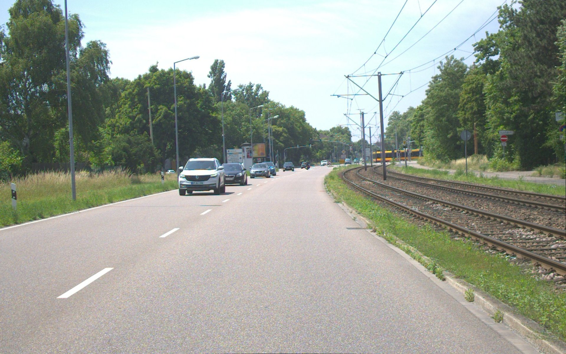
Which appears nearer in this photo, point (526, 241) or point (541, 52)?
point (526, 241)

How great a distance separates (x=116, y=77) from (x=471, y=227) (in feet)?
177

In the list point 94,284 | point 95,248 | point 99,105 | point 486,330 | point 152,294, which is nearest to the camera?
point 486,330

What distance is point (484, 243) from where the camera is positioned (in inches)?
691

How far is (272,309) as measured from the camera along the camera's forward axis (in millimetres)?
10170

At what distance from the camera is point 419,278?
12.7 metres

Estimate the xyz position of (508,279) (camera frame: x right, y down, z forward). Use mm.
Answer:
(2590, 1201, 11489)

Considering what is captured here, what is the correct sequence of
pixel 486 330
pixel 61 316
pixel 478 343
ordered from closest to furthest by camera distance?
pixel 478 343 < pixel 486 330 < pixel 61 316

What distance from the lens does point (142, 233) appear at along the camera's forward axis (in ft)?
68.7

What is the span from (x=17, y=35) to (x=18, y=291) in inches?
2482

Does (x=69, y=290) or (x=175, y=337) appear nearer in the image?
(x=175, y=337)

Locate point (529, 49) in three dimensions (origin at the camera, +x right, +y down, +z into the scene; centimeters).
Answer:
(1675, -830, 6819)

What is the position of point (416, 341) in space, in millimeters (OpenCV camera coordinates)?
(1135, 1394, 8455)

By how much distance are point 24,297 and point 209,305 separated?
2.17 m

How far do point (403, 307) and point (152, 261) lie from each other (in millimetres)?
5716

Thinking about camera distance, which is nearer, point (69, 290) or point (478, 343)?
point (478, 343)

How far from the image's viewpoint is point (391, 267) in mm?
14097

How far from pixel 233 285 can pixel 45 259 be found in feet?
15.1

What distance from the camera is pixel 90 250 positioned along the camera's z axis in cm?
1702

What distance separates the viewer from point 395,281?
12.5 m

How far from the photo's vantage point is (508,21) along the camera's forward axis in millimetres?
73263

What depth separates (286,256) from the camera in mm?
15573

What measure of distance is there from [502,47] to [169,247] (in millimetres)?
59311
